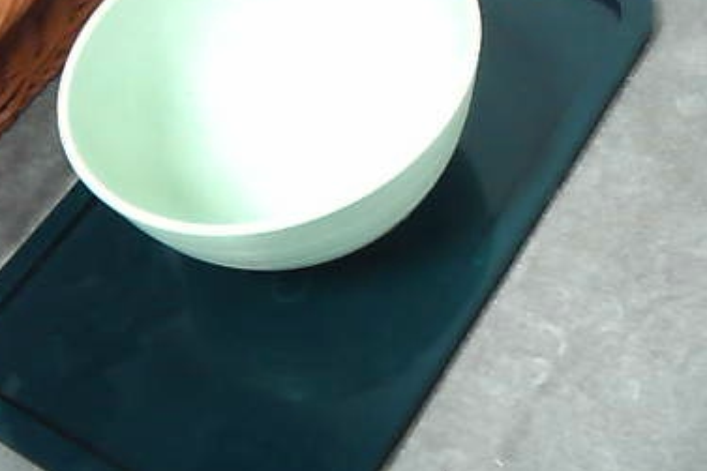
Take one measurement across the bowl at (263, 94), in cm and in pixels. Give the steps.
Physical size ≈ 12.6 cm
Edge pixels: (60, 91), (471, 91)
Size in the image = 471 − 60 = 411 px
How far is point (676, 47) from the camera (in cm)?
31.4
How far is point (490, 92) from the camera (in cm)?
31.6
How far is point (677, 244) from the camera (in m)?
0.28
